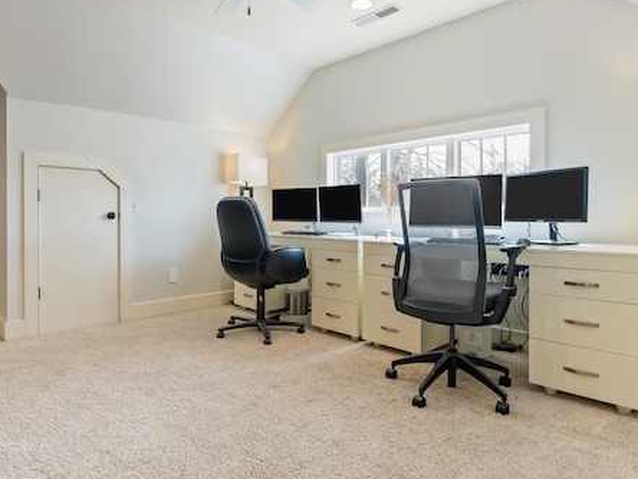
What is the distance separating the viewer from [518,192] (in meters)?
2.75

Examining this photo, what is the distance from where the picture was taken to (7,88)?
9.71 feet

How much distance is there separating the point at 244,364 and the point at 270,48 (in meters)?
2.87

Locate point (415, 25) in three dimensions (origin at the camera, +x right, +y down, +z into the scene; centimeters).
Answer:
(79, -178, 339)

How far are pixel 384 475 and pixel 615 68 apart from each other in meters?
2.76

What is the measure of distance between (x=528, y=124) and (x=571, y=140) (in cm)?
30

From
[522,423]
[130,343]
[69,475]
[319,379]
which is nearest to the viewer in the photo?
[69,475]

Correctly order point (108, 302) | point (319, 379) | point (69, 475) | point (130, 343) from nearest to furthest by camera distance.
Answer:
point (69, 475), point (319, 379), point (130, 343), point (108, 302)

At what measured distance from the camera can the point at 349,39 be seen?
3.65m

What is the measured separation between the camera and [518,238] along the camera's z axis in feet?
10.1

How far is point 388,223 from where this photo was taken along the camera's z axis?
377 cm

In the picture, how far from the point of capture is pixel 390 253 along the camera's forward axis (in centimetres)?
302

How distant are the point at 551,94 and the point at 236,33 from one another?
2.53 meters

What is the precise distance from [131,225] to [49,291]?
2.88 feet

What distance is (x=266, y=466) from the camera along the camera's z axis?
161cm

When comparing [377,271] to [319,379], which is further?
[377,271]

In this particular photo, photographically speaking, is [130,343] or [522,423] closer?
[522,423]

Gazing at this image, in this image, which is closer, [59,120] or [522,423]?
[522,423]

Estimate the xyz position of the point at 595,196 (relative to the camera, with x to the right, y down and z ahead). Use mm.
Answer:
(1770, -285, 2776)

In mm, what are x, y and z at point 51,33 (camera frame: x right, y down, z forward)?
(-1993, -1524, 2820)

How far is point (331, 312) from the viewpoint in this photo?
3.41 m

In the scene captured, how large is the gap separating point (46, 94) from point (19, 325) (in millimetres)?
1887

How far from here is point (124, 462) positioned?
160cm
